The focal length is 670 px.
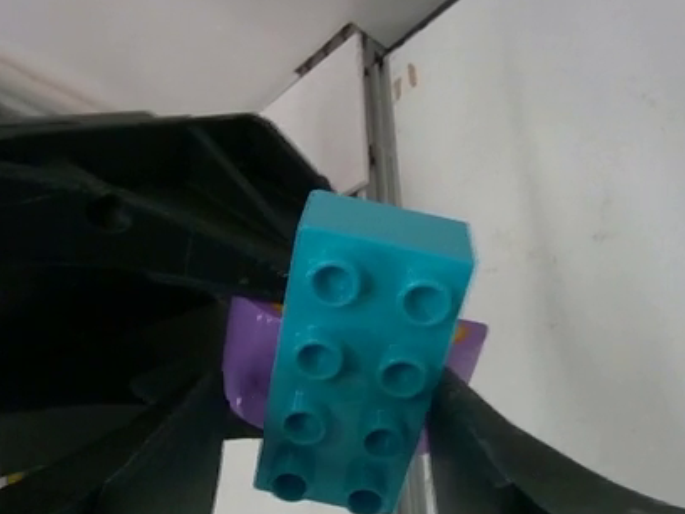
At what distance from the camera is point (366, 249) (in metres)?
0.114

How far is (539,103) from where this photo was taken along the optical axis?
492mm

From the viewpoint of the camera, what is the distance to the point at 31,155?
0.460 feet

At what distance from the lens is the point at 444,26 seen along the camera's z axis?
60.6cm

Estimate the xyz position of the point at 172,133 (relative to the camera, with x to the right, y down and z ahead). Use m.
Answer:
(-0.042, -0.031, 0.167)

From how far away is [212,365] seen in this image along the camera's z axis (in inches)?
7.01

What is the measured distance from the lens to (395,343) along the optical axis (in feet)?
0.397

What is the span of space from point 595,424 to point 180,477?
32.9cm

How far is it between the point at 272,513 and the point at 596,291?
33.6 cm

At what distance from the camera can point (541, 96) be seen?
1.616 ft

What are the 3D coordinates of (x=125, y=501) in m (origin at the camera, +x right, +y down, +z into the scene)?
(-0.027, 0.030, 0.081)

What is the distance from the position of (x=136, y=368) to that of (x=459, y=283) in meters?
0.096

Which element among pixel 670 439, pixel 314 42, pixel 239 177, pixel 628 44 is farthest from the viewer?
pixel 314 42

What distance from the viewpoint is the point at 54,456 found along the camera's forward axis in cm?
16.1

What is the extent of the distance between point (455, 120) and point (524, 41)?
0.079 metres

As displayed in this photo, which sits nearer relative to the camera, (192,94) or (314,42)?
(314,42)

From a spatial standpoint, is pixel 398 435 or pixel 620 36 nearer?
pixel 398 435

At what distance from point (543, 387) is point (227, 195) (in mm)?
304

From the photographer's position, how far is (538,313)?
0.433m

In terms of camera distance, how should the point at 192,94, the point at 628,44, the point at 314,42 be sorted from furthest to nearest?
the point at 192,94 > the point at 314,42 > the point at 628,44

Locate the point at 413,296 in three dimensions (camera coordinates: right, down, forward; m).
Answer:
(0.013, 0.007, 0.117)

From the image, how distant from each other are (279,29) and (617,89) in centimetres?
39.7

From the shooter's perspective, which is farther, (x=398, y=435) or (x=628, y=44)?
(x=628, y=44)
